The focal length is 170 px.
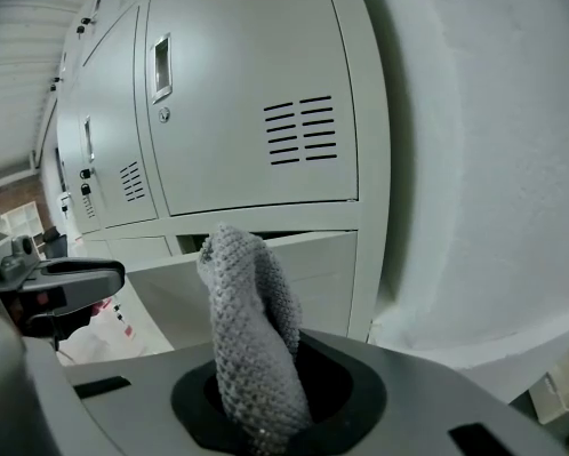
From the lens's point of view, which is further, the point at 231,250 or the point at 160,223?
the point at 160,223

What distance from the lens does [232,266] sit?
0.220 ft

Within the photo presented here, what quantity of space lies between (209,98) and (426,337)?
38.3 centimetres

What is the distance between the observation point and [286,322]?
7.7 cm

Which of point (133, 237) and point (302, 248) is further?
point (133, 237)

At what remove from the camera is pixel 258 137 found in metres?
0.172

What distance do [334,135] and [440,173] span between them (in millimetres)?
101

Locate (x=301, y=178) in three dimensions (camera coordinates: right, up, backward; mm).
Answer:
(17, 51, -177)

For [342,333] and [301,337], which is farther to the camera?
[342,333]

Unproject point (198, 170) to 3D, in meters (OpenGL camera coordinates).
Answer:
(-0.109, 0.073, -0.204)

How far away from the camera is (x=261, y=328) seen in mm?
60

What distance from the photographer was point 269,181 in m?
0.187

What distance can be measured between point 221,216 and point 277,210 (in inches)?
3.03

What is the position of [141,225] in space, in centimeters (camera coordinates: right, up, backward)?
(-26.9, 0.8, -27.3)

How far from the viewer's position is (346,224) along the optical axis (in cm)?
18.0

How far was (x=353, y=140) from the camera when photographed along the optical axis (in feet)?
0.494

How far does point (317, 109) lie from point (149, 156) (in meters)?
0.242

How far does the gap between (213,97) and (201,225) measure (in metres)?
0.163

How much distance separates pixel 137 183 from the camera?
239 millimetres

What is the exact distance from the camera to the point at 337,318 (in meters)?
0.224

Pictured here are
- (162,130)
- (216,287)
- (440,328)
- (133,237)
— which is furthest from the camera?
(133,237)

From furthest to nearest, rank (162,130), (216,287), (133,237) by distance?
(133,237) → (162,130) → (216,287)

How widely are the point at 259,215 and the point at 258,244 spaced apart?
0.126 m
